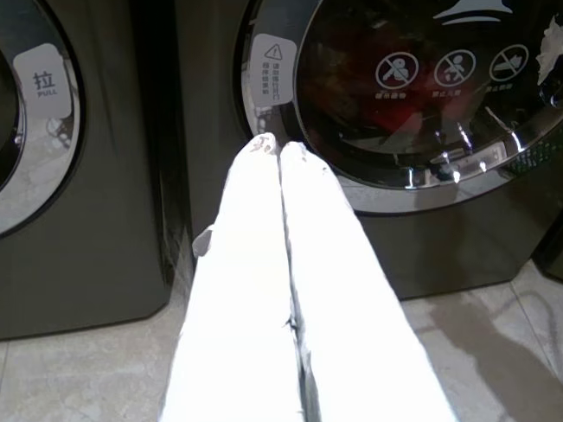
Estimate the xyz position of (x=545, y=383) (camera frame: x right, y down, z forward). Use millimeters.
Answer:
(468, 309, 1073)

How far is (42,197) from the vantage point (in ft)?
2.51

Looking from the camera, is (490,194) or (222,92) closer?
(222,92)

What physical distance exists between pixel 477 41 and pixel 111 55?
44.5 cm

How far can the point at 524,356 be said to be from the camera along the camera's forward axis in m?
1.11

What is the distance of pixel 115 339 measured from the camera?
1.06m

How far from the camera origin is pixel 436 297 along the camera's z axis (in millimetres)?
1175

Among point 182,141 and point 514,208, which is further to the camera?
point 514,208

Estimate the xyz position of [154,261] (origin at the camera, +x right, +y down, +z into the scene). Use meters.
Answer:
(-0.223, 0.088, 0.977)

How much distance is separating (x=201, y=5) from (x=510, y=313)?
0.88 metres

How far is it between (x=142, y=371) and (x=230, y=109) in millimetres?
550

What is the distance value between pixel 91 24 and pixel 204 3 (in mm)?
128

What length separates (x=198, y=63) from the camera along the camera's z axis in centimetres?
67.5

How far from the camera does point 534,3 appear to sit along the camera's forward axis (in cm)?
69.9

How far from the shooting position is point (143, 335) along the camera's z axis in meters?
1.07

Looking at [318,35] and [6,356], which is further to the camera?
[6,356]

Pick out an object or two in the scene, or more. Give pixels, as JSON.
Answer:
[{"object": "glass", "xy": [407, 108]}]

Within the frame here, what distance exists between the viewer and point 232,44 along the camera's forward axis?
0.65 m
